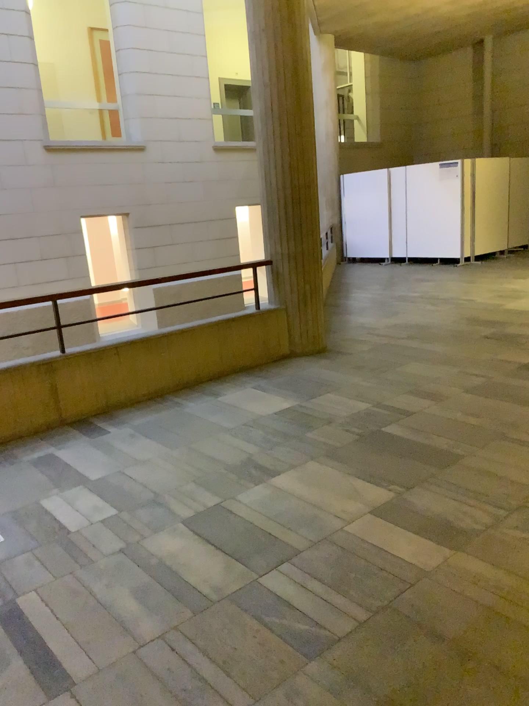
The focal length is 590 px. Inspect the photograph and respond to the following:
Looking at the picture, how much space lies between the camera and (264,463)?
3.33 metres

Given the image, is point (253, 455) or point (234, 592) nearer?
point (234, 592)

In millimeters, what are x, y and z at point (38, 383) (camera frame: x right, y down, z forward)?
(-1566, 265, 4094)

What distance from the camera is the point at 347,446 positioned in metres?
3.45

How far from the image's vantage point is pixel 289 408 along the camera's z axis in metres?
4.19

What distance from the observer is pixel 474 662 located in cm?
181

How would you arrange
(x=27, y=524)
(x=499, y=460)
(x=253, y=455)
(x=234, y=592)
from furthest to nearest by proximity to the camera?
(x=253, y=455) > (x=499, y=460) > (x=27, y=524) > (x=234, y=592)

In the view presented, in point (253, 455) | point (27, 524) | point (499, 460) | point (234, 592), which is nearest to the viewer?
point (234, 592)

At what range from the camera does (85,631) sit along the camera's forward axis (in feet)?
6.80

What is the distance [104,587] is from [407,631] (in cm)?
116

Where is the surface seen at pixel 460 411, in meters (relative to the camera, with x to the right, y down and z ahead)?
(1.29, 0.43, 3.86)

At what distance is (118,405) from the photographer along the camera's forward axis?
4496 millimetres

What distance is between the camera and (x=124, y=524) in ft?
9.08

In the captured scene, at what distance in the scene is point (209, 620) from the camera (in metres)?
2.07

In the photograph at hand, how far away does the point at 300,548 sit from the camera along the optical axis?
8.08 ft

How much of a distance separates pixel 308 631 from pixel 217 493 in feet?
3.69

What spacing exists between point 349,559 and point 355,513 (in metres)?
0.37

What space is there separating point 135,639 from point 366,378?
10.1 feet

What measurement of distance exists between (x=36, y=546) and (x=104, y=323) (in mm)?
2163

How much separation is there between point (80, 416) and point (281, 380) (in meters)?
1.60

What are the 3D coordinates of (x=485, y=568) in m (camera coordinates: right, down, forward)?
(0.85, 0.85, 2.25)
